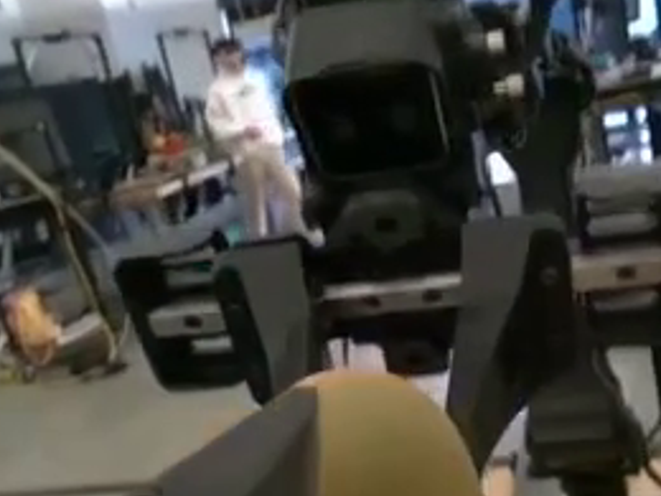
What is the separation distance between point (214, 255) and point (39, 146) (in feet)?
16.028

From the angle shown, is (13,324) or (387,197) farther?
(13,324)

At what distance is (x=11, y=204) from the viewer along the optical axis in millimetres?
4748

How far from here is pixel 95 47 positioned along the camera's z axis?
5.932 m

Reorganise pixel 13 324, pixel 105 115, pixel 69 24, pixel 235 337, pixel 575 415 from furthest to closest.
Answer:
pixel 69 24, pixel 105 115, pixel 13 324, pixel 575 415, pixel 235 337

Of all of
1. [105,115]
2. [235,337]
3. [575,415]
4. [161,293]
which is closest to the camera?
[235,337]

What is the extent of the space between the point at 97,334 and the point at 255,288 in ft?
15.442

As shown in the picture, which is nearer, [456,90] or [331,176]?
[456,90]

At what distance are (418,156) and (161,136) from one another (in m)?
5.673

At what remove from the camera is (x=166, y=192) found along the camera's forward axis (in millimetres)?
5297

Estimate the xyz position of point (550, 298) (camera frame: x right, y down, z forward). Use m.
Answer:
(0.065, 0.015, 0.237)

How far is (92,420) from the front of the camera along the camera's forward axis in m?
3.873

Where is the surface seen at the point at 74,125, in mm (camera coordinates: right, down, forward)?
(-1523, -732, 5151)

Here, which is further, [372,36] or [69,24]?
[69,24]

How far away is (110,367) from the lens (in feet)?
15.259

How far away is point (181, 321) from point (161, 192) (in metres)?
5.091

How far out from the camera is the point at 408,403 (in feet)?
0.566

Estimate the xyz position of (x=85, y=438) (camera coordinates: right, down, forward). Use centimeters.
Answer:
(-106.0, 83.4, 368.7)

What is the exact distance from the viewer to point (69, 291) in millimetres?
5047

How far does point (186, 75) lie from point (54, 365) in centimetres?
223.8

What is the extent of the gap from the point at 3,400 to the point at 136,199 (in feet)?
4.637

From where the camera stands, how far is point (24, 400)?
173.68 inches

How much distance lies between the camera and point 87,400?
4.170 m
